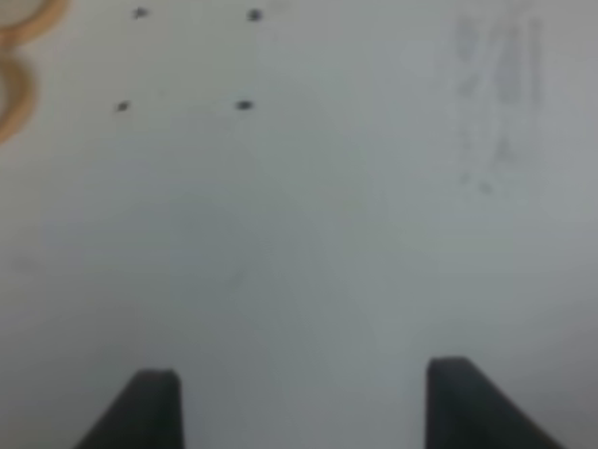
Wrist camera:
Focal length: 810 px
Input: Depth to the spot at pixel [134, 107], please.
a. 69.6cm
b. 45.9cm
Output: b
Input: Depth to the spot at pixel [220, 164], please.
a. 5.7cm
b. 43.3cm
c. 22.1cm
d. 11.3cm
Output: b
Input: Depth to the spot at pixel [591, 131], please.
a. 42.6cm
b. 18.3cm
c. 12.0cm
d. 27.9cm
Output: a
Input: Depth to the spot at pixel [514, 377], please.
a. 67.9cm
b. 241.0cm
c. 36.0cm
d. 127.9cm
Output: c
